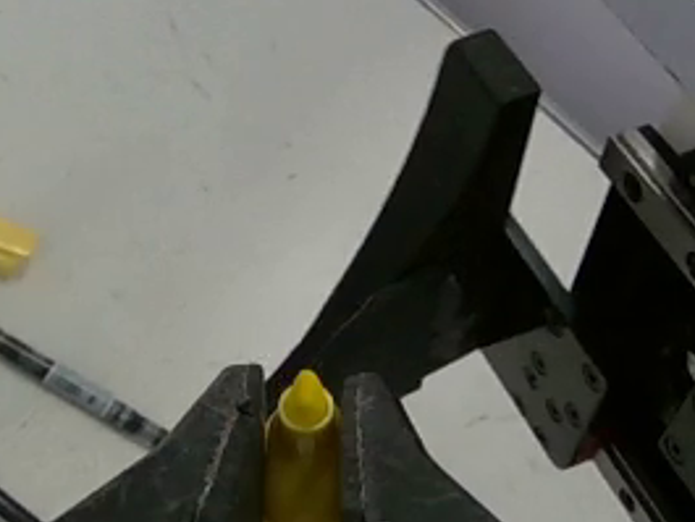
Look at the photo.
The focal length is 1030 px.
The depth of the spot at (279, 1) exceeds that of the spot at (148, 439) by 18.3 centimetres.
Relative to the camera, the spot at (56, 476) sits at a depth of 41.7 centimetres.
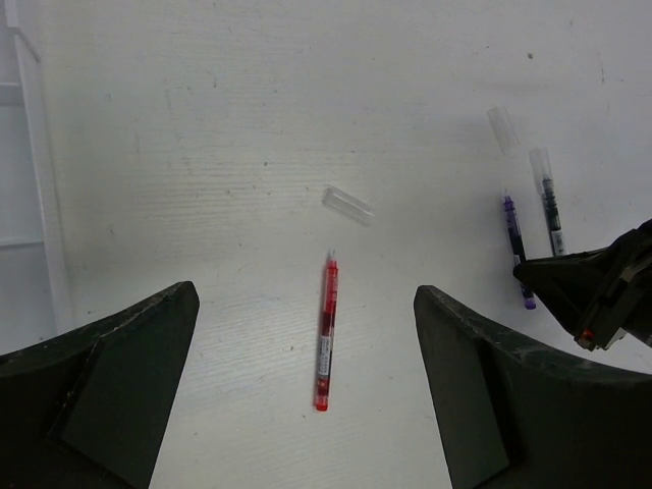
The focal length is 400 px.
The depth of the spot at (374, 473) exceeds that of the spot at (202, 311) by 5.9 centimetres.
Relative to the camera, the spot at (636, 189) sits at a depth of 46.3 centimetres.
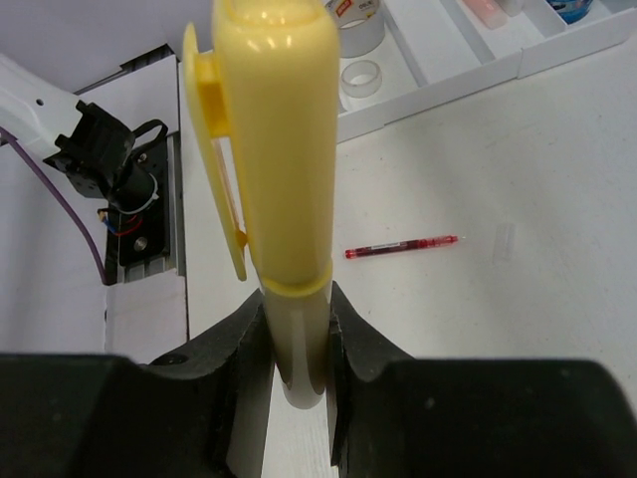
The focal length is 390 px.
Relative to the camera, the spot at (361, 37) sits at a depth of 52.9 centimetres.
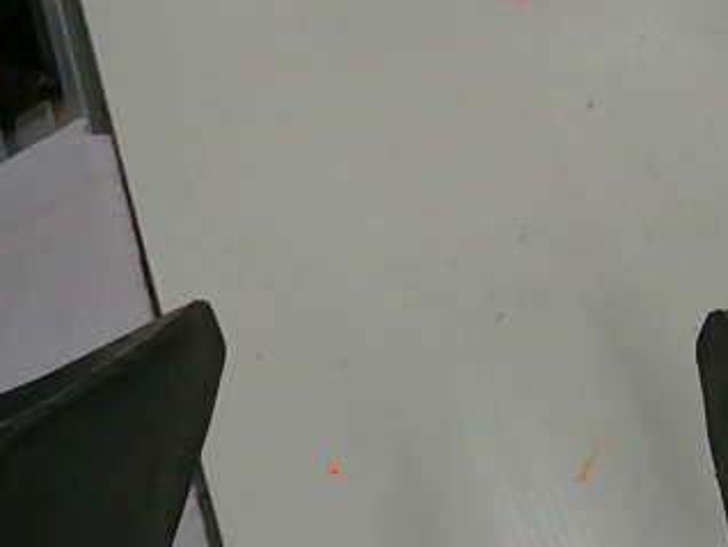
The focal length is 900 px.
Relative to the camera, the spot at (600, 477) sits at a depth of 30.4 centimetres.
